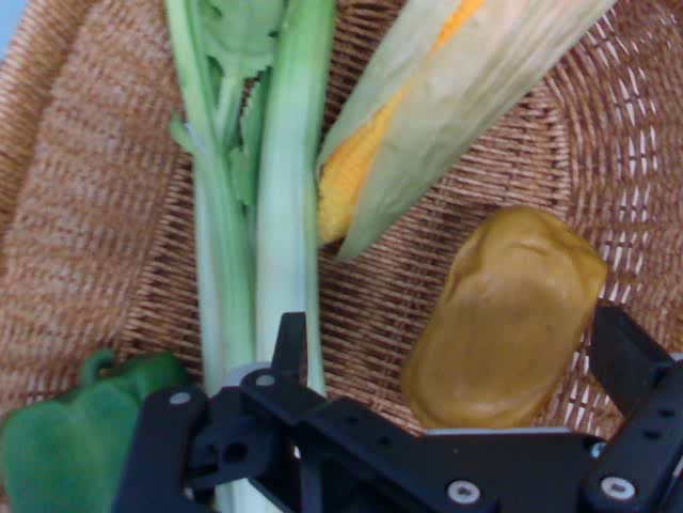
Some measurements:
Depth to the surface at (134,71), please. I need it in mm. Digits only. 270
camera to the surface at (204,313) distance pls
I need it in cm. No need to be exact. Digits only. 25
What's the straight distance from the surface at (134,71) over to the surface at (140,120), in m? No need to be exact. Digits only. 0.02
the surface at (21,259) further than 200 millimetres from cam Yes.
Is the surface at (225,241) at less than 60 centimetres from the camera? Yes.
